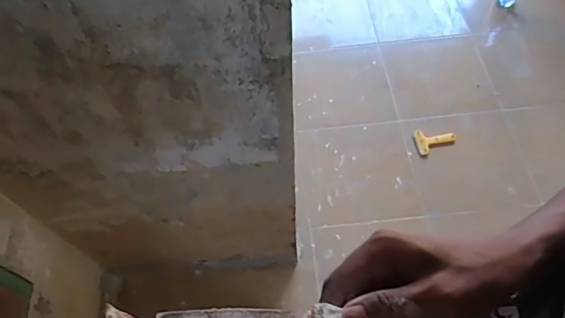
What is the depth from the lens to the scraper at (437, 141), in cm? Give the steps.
Opposite edges: (413, 138), (455, 141)
True size across the view ≈ 15.9 cm
Size in pixels = √((455 − 413)² + (141 − 138)²) = 42 px
Focal length ≈ 460 px
Depth = focal length × true size ÷ size in pixels = 460 × 15.9 ÷ 42 = 174.1 cm
